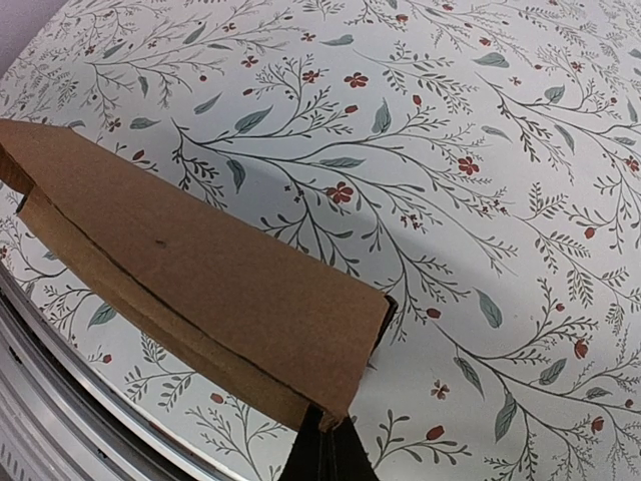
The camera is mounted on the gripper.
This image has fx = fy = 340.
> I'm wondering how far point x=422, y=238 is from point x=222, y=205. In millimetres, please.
129
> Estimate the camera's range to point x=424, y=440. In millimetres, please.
165
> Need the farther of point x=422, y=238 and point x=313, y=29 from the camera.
point x=313, y=29
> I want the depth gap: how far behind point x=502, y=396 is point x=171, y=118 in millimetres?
81
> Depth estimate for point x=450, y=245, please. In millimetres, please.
197
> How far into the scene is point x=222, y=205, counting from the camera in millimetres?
218
